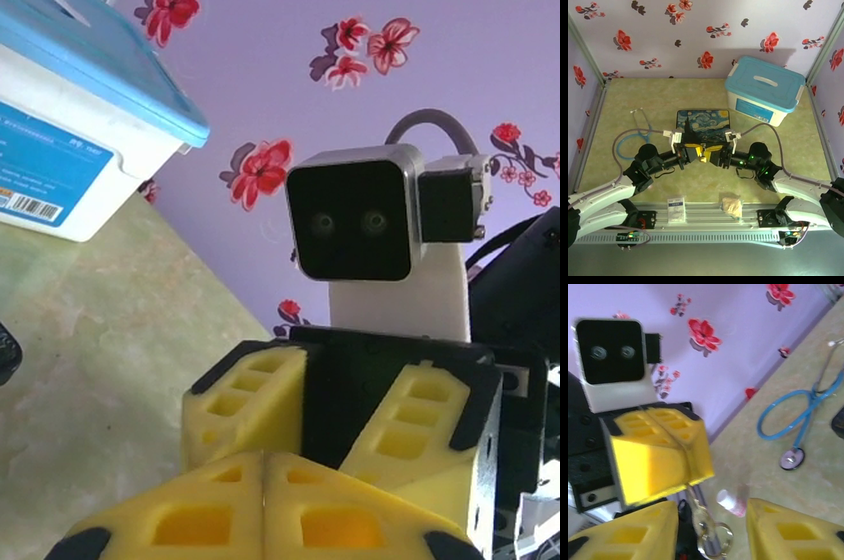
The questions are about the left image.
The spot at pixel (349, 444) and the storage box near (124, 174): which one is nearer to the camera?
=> Going with the spot at pixel (349, 444).
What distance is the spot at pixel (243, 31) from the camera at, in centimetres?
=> I'd estimate 71.6 cm.
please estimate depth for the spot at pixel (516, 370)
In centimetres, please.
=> The spot at pixel (516, 370) sits about 16.1 cm away.
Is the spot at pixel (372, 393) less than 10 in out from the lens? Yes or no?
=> Yes
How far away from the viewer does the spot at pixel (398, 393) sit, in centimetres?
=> 13.4 cm from the camera.
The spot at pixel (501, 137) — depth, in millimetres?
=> The camera is 646 mm from the spot at pixel (501, 137).
